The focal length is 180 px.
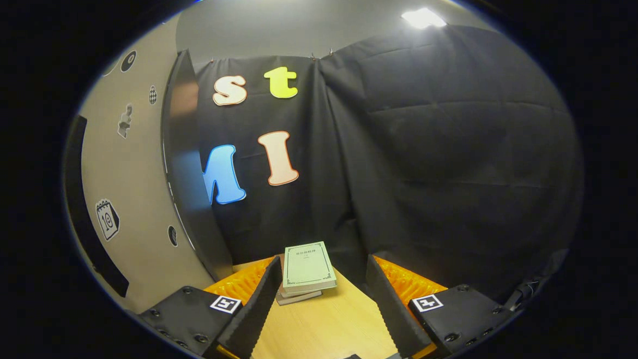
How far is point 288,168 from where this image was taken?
2.794ft

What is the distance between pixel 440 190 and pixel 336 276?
0.568 m

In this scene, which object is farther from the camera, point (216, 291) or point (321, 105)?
point (321, 105)

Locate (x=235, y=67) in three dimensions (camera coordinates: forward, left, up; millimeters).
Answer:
(735, 497, 763)

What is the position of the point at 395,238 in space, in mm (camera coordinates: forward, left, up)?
(727, -367, -319)

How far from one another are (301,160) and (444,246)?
0.846 m

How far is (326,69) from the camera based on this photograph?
850 millimetres

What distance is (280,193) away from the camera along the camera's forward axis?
2.731 ft

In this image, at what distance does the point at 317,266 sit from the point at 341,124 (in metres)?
0.713

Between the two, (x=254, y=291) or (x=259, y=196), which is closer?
(x=254, y=291)

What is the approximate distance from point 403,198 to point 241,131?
84.9 cm

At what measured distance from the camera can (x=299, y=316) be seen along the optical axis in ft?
1.257

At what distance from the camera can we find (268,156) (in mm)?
815

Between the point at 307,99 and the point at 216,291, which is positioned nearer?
the point at 216,291

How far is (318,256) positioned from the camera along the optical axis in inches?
21.29

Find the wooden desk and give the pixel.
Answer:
[322,335]

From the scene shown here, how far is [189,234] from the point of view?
285 mm

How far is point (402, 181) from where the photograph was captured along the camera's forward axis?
0.718 meters
